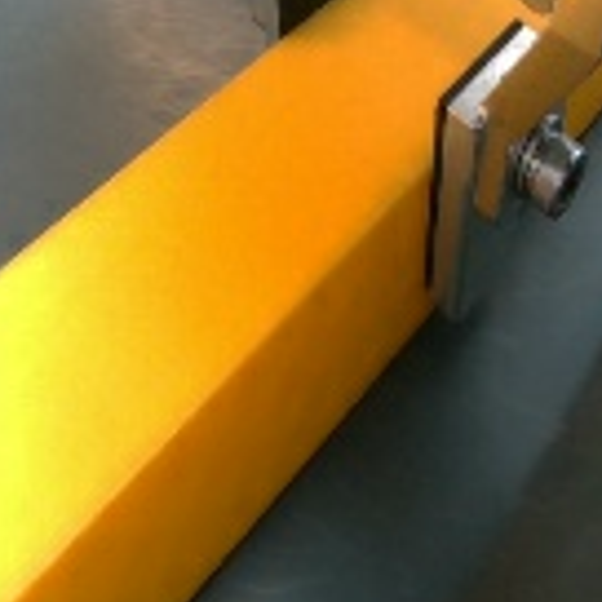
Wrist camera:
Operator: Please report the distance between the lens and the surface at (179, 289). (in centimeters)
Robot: 10.6 cm
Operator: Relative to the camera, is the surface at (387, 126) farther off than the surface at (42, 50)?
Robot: no
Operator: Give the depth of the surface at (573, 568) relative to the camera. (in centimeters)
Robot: 10.2 cm
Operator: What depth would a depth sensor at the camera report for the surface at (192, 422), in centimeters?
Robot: 9.7 cm
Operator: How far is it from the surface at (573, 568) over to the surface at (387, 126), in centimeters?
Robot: 6.3 cm
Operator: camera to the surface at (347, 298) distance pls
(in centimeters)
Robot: 11.4 cm
